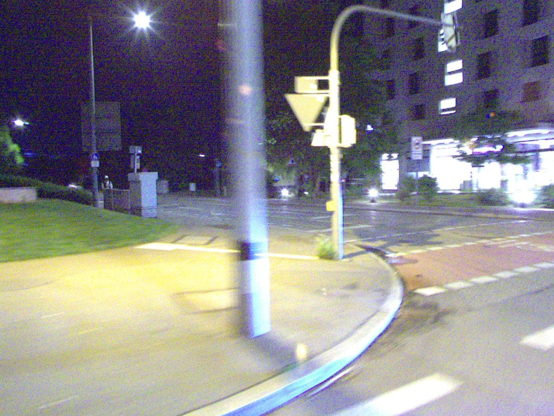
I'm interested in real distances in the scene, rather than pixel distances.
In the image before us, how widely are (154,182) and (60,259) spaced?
1093 cm

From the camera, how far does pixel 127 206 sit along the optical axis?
61.6ft

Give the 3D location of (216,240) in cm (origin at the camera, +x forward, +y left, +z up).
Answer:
(1073, 156, -78)

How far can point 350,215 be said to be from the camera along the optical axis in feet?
63.7

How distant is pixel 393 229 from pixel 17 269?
10921 millimetres

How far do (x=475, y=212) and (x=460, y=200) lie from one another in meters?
6.02

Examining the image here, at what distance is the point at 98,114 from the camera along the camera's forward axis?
22.2m

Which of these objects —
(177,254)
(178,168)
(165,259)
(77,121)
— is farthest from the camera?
(178,168)

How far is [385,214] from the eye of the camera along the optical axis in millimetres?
19377

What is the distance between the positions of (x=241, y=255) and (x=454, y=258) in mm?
4490

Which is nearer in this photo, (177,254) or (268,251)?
(177,254)

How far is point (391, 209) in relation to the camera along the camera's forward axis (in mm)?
22887

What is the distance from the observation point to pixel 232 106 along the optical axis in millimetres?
4071

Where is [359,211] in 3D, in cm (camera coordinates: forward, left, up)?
(2104, -399, -17)

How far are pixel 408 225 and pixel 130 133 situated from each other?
53.6 m

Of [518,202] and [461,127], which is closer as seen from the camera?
[518,202]

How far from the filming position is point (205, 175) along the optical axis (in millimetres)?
64981

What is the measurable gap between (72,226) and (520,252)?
33.8 feet

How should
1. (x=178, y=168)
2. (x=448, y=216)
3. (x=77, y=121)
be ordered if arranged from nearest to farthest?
(x=448, y=216), (x=77, y=121), (x=178, y=168)

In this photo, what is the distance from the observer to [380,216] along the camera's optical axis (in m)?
18.4

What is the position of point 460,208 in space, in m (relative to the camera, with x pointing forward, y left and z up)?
(21.02, -8.81, 0.01)

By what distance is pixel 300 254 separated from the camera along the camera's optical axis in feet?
29.8
